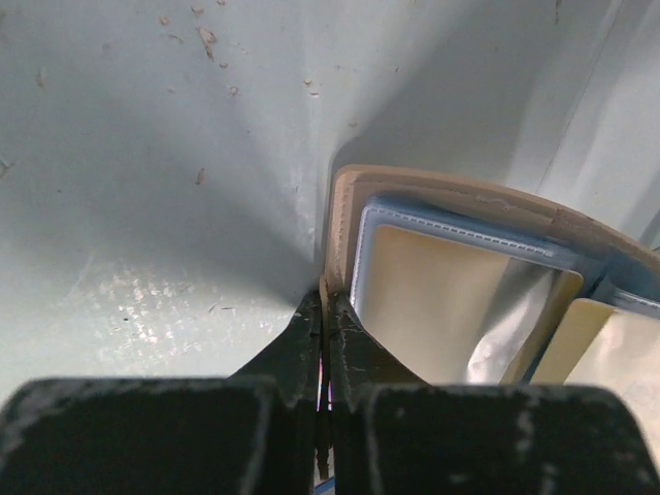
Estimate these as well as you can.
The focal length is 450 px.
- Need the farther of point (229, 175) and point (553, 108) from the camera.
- point (553, 108)
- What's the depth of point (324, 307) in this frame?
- 131 millimeters
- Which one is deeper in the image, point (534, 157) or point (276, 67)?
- point (534, 157)
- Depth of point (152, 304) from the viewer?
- 116 millimeters
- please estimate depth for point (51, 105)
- 76 millimeters
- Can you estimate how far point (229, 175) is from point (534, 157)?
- 118 millimeters
